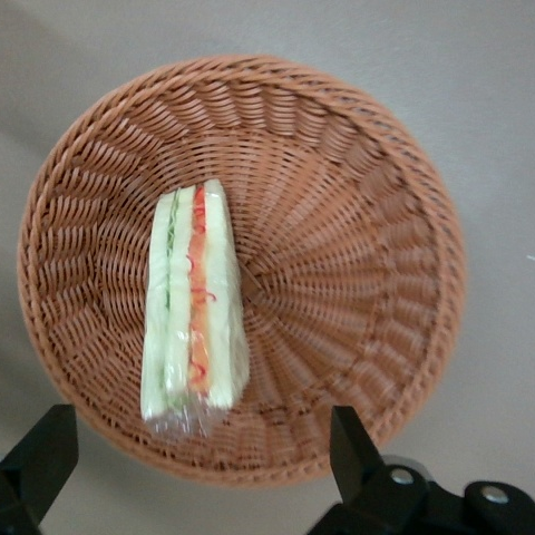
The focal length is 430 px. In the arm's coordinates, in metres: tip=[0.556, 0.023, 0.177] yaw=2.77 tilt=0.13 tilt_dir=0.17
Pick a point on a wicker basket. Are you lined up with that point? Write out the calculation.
Wicker basket: pixel (346, 227)
Going straight down, the gripper lands at: (233, 331)
Gap right in the image ≈ 0.071 m
Gap up in the image ≈ 0.049 m
Image right, in the arm's axes = (cos(yaw), sin(yaw)) = (cos(2.77), sin(2.77)) = (-0.932, 0.363)
Image up, in the arm's axes = (-sin(yaw), cos(yaw)) = (-0.363, -0.932)
Move = gap right · image right + gap up · image up = 0.071 · (-0.932, 0.363) + 0.049 · (-0.363, -0.932) = (-0.084, -0.020) m
Goal = tip + move = (0.556, 0.023) + (-0.084, -0.020) = (0.472, 0.003) m
Length of the move = √((-0.084)² + (-0.020)²) = 0.086 m
Lined up (within 0.02 m)? 0.086 ≥ 0.02, so no
